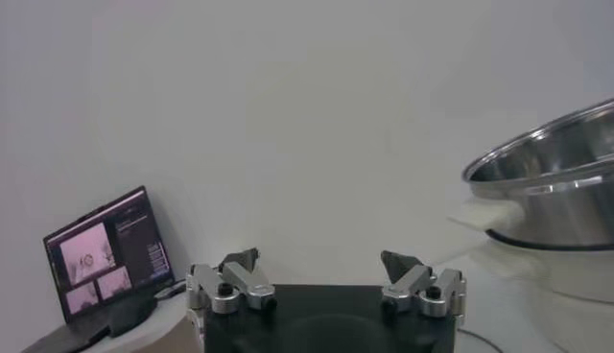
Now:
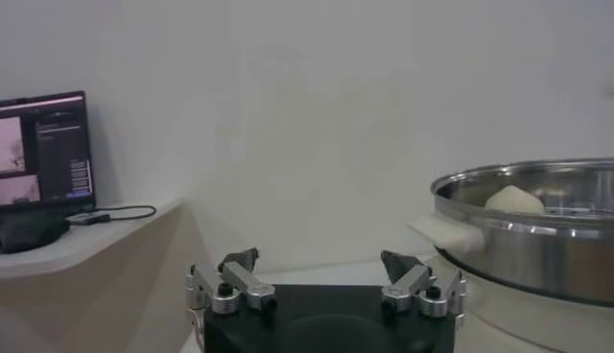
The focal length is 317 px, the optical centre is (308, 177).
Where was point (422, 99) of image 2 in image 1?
[437, 93]
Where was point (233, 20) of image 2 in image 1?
[244, 85]
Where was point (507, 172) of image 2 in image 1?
[540, 136]
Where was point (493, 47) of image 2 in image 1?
[491, 20]
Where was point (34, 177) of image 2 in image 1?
[123, 268]
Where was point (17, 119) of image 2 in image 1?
[102, 224]
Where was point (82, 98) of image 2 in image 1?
[144, 191]
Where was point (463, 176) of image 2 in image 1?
[495, 154]
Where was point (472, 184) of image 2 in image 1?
[507, 160]
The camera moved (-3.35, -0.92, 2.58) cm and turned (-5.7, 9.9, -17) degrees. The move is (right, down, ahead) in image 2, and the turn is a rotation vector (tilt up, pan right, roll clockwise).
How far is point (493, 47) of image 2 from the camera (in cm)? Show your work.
Match in image 1: (491, 20)
Lens distortion: small
Without the rotation = (491, 20) rotated by (5.7, -9.9, 17) degrees = (470, 47)
Disparity in x = 470 − 493 = -23 px
Pixels from centre = 470 − 308 = 162 px
Depth = (focal length × move right − pixels from centre × move ahead) ÷ disparity = (317 × (-3.35) − 162 × 2.58) ÷ (-23) = (-1061.95 − 417.96) ÷ (-23) = -1479.91 ÷ (-23) = 64.3 cm
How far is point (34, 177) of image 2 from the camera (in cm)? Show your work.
Match in image 1: (123, 268)
Lens distortion: small
Without the rotation = (123, 268) rotated by (5.7, -9.9, 17) degrees = (28, 172)
Disparity in x = 28 − 34 = -6 px, too small to triangulate
Depth by eye ≈ 67.3 cm
